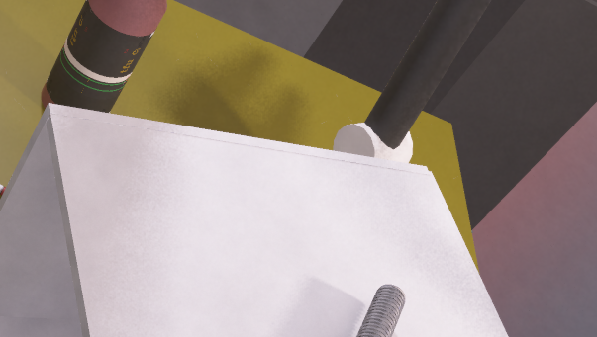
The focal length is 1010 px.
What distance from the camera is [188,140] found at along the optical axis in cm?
66.8

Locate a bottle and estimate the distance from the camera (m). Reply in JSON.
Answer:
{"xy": [113, 28], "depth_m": 0.883}

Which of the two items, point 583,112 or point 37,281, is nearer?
point 37,281

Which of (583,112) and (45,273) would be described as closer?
(45,273)

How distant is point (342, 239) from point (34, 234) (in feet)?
0.708

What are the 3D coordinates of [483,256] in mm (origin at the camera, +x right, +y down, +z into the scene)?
(524, 249, 2845)

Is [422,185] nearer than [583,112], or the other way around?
[422,185]

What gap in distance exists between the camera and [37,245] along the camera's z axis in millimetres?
716

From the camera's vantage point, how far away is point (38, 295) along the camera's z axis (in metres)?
0.764

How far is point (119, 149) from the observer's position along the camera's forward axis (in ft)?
2.062

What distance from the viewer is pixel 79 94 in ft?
3.060

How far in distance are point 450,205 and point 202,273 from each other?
648 mm

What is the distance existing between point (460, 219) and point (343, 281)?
1.832ft

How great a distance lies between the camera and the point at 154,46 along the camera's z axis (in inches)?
43.72

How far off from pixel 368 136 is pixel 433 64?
94 millimetres

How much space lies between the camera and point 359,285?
657mm

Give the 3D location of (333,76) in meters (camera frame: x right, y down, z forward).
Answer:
(0.043, -0.115, 1.255)

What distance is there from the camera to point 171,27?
115.2 cm
